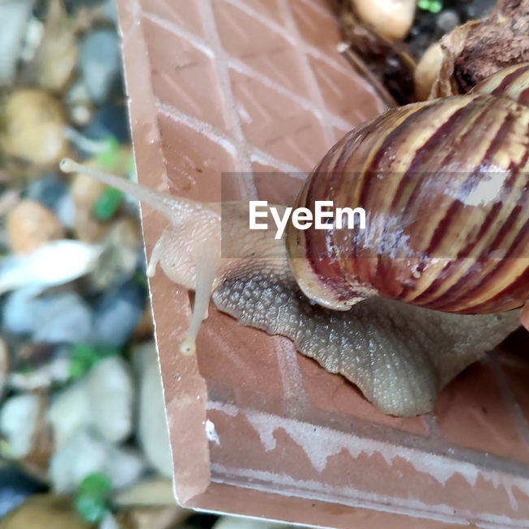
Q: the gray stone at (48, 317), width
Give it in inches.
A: 0.6 inches
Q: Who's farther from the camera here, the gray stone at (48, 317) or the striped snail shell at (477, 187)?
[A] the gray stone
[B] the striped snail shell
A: A
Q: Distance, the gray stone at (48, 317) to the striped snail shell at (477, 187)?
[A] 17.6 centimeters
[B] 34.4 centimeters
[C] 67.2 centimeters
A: A
